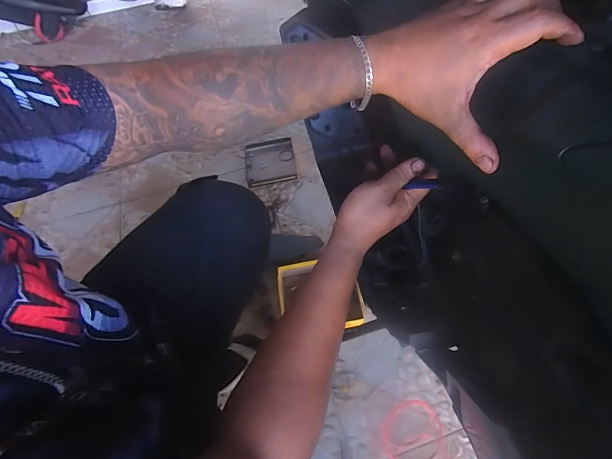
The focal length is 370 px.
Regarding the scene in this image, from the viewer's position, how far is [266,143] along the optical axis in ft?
3.739

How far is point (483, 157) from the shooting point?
29.3 cm

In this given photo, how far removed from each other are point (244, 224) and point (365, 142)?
298 mm

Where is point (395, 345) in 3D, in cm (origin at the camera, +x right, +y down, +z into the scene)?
(19.0, 24.7, 77.9)

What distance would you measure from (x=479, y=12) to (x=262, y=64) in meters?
0.181

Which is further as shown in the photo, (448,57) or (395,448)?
(395,448)

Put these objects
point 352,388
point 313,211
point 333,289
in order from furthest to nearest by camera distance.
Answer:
1. point 313,211
2. point 352,388
3. point 333,289

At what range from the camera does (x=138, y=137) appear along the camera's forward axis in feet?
1.163

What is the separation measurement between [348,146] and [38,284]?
1.692 feet

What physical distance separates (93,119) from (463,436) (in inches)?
29.50

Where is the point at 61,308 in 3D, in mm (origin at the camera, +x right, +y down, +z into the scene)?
(-179, 58, 289)

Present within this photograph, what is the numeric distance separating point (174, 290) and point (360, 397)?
1.508 feet

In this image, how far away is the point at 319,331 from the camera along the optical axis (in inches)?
14.12

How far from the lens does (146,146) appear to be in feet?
1.208

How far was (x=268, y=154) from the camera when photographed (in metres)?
1.135

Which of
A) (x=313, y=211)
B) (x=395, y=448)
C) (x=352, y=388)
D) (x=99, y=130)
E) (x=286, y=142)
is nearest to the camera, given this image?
(x=99, y=130)

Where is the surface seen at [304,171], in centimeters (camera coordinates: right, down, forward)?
(-0.2, -16.7, 108.0)

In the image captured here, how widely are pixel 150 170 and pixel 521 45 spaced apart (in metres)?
1.096

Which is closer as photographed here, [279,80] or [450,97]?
[450,97]

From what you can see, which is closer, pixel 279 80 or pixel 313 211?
pixel 279 80

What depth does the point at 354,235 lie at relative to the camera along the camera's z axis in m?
0.404

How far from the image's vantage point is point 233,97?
1.116 feet

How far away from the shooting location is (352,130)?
0.667 meters
